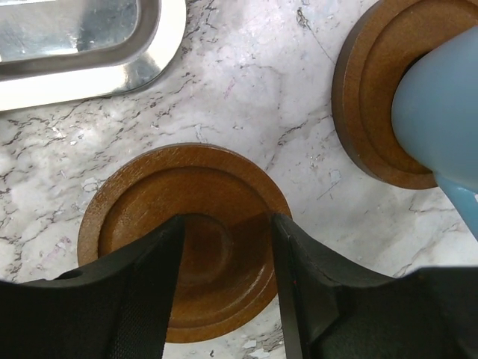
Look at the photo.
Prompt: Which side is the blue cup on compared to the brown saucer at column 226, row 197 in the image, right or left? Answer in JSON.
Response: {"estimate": "right"}

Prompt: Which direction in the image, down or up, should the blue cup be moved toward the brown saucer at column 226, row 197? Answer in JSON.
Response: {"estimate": "down"}

